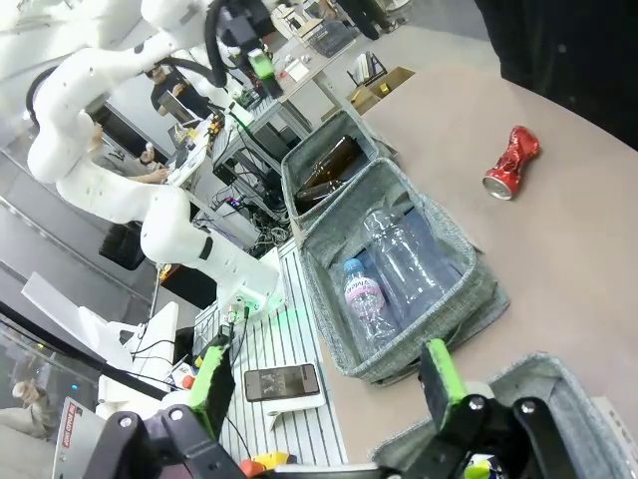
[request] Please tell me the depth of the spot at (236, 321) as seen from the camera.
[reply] It's 96.7 cm away.
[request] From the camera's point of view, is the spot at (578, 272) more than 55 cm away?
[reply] no
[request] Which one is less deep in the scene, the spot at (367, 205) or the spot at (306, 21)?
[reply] Pretty sure it's the spot at (367, 205).
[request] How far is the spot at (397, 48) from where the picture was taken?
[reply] It's about 347.9 cm away.
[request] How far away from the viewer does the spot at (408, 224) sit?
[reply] 60.2 cm.
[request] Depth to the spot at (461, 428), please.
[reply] Looks like 9.0 cm.
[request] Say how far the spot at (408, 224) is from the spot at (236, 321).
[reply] Approximately 58.2 cm.
